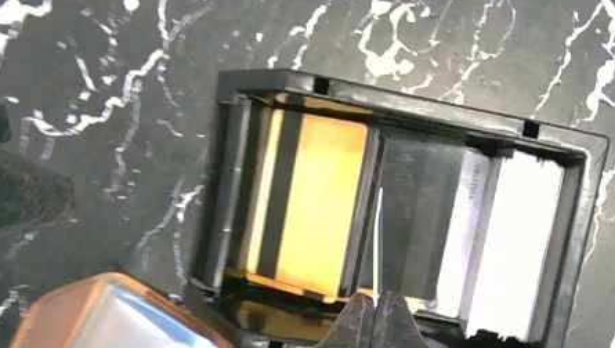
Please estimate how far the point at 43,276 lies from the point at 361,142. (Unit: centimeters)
Around 16.5cm.
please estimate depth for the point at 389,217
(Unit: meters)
Around 0.279m.
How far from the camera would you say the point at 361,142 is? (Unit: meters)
Around 0.278m.
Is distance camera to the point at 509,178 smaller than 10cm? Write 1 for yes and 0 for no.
0
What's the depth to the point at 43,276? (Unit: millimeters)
Around 305mm.
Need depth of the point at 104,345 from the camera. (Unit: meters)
Around 0.297m.
